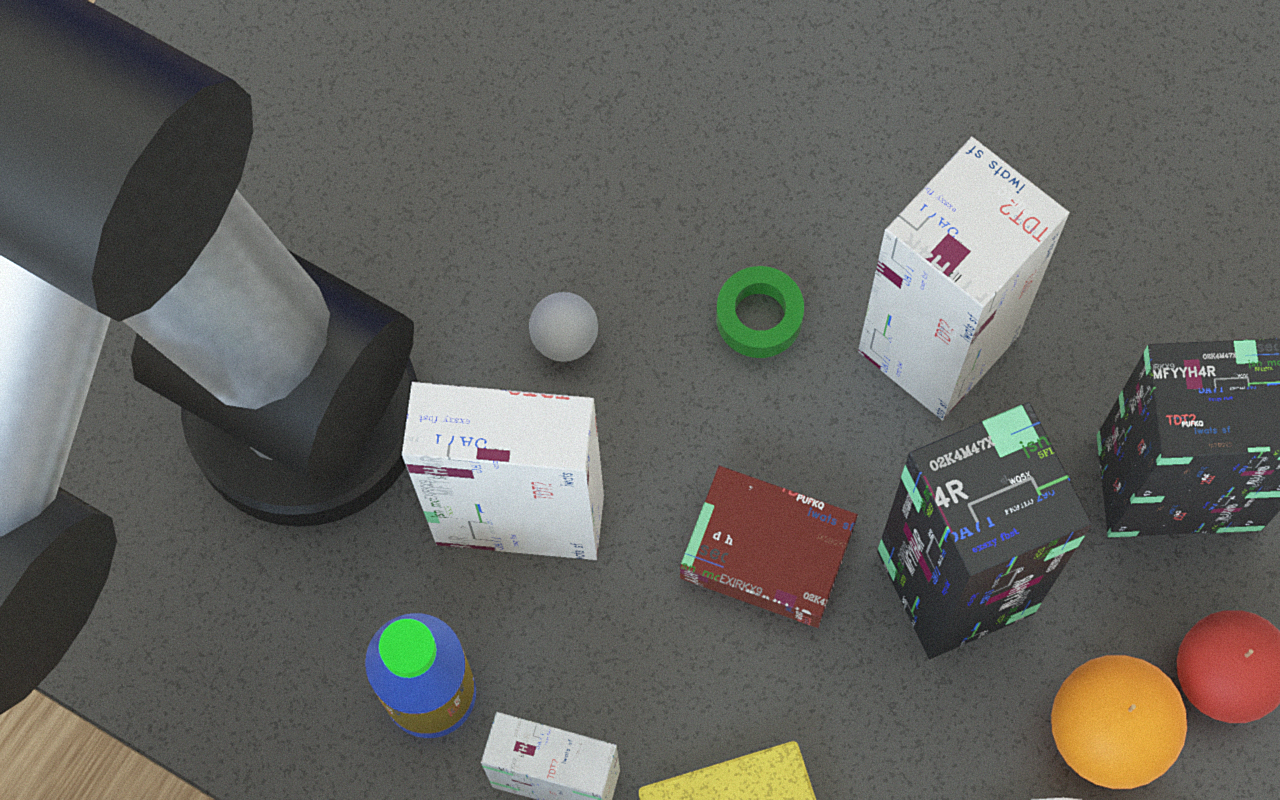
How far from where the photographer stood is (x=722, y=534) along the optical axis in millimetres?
1375

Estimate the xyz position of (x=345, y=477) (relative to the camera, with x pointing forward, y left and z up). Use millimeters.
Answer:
(1383, 177, -47)

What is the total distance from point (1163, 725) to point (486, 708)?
1.292 feet

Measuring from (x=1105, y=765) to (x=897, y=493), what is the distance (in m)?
0.197

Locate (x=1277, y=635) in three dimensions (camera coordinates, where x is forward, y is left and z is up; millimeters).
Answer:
(1328, -368, -136)

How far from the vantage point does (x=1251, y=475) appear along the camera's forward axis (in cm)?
128.4

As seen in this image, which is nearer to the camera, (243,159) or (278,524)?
(243,159)

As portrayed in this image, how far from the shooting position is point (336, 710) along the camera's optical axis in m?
1.373

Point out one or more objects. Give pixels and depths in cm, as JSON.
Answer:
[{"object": "bottle", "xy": [421, 675], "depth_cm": 126.6}, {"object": "box", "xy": [506, 469], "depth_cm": 123.4}]

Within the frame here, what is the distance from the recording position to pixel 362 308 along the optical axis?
50.51 inches

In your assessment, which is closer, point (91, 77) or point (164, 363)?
point (91, 77)

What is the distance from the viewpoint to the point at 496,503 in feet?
4.266

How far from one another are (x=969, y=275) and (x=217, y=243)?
0.419 m

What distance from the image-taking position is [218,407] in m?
1.282

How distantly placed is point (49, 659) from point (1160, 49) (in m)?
0.821

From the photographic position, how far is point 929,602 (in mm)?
1309

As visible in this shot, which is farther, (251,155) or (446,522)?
(251,155)

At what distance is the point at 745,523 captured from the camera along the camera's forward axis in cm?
137.7
